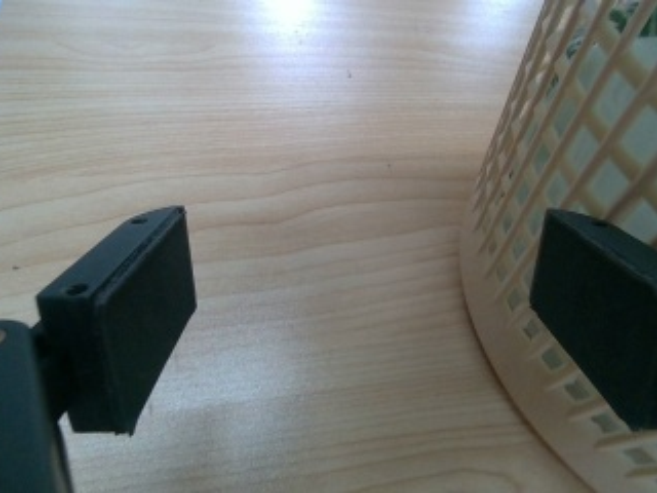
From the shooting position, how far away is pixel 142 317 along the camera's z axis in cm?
8.2

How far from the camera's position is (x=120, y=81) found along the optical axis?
0.23m

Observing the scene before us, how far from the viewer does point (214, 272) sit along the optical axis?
0.17 metres

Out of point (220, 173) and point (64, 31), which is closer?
point (220, 173)

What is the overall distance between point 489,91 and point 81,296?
25.8cm

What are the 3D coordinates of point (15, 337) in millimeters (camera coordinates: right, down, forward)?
(-48, 14, 69)

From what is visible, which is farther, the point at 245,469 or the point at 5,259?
the point at 5,259

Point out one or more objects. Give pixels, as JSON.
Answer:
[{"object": "lattice wall", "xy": [623, 155]}]

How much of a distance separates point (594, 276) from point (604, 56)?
0.156 feet

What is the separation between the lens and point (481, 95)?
0.26 m

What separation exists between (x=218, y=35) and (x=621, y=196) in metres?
0.24

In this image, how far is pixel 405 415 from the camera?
0.487ft

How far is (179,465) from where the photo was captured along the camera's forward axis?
13.2 centimetres

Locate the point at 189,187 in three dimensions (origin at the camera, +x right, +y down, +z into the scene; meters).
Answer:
(-0.059, -0.025, 0.192)

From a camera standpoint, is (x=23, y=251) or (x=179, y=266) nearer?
(x=179, y=266)

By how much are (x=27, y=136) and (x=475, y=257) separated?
0.650 ft

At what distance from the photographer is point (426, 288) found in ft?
0.58

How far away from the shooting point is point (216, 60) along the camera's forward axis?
0.25 meters
